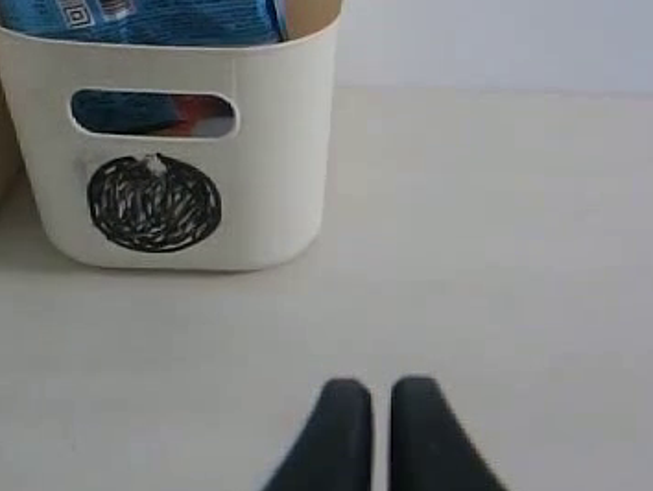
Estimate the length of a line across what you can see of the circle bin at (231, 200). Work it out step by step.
Actual size ~ 16.2 cm
Edge pixels: (23, 153), (332, 60)
Apparent size = sqrt((332 - 23)**2 + (153 - 60)**2) = 323 px
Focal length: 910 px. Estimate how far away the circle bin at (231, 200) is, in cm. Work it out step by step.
Distance from the camera = focal length * actual size / apparent size = 910 * 16.2 / 323 = 45.6 cm
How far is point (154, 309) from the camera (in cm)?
47.5
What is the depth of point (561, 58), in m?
0.68
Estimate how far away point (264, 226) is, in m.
0.48
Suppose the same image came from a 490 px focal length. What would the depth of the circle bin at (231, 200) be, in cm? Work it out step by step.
Distance from the camera = focal length * actual size / apparent size = 490 * 16.2 / 323 = 24.6 cm
